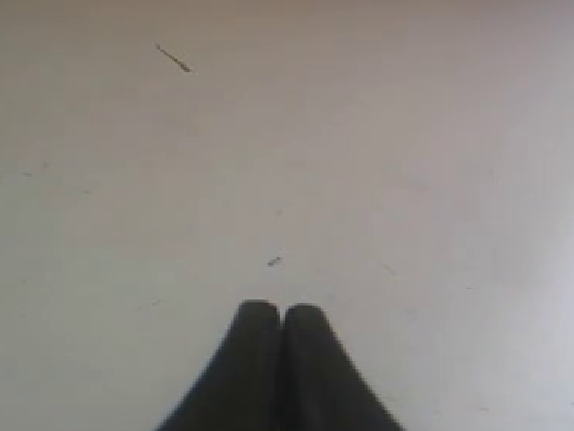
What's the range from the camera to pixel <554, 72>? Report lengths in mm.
Approx. 605 millimeters
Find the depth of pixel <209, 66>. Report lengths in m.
Approx. 0.513 meters
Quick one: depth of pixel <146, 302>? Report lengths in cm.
Approx. 34.2 centimeters
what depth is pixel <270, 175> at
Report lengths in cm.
Approx. 43.0 centimeters
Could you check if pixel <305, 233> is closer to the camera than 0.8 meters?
Yes
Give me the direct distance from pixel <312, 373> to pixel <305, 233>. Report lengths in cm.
Approx. 30.4 centimeters
